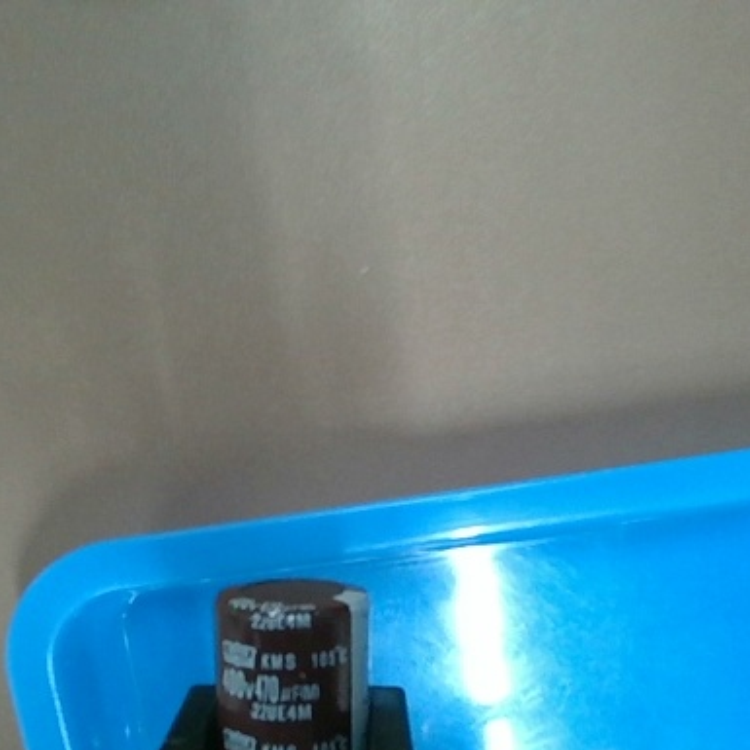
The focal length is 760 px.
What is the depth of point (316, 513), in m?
0.198
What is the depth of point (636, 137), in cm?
21.1
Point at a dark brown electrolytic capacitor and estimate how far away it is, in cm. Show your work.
Location: (287, 682)
Edge pixels: (219, 720), (367, 720)
Size in pixels = 367 - 219 = 148 px
Physical size: about 2.7 cm
Distance from the camera = focal length * physical size / size in pixels = 760 * 2.7 / 148 = 13.9 cm
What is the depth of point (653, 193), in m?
0.213
